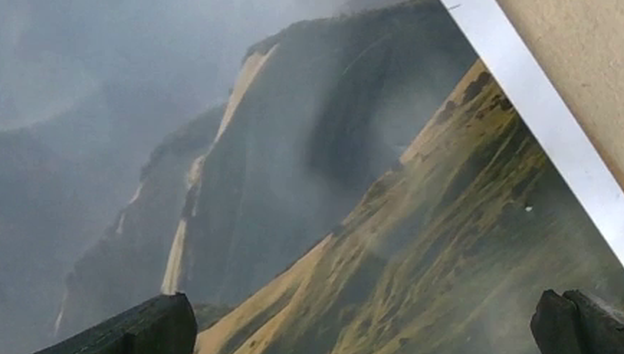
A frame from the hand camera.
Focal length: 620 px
Does point column 292, row 12 fall at a range of less than 20 in from the camera?
A: Yes
B: No
-> A
Does point column 468, row 213 fall at a range of less than 3.1 in from the camera?
A: No
B: Yes
-> A
Does point column 603, row 230 fall at a range of less than 9.9 in from the camera?
A: Yes
B: No
-> A
